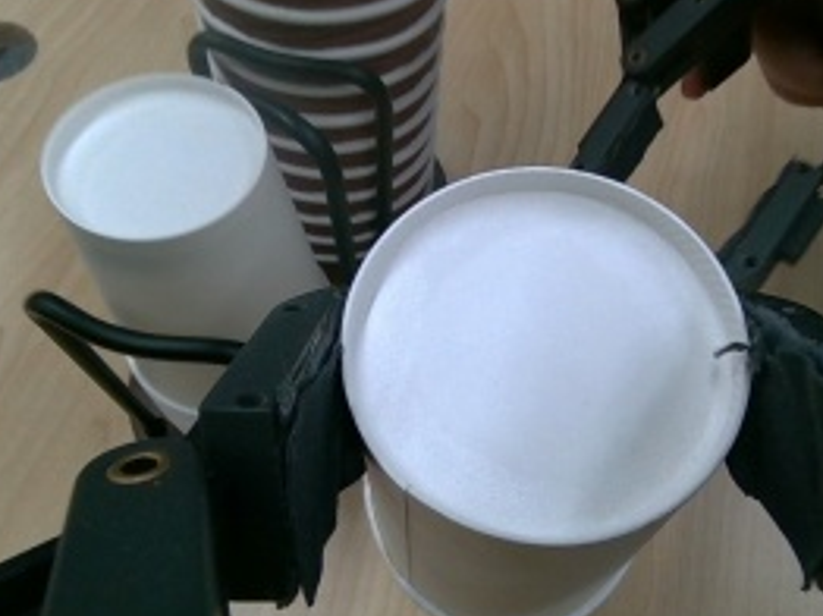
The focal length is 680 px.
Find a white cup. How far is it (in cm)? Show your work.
Position in the image: (161, 171)
Opposite edges: (87, 257), (275, 162)
Size in pixels = sqrt((275 - 87)**2 + (257 - 162)**2) = 211 px
True size ~ 5.1 cm
Depth = focal length * true size / size in pixels = 680 * 5.1 / 211 = 16.4 cm
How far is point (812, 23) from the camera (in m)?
0.21
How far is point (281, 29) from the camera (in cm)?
20.7
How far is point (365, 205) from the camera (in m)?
0.28
